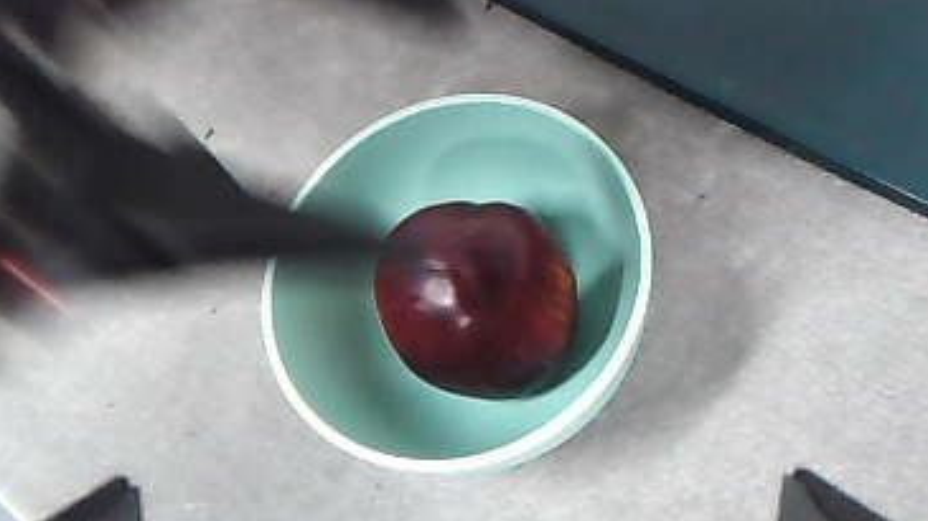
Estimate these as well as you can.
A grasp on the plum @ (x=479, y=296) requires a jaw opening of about 62 millimetres.
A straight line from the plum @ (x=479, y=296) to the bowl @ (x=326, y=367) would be 65 millimetres long.
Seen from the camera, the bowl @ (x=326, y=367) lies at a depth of 360 millimetres.
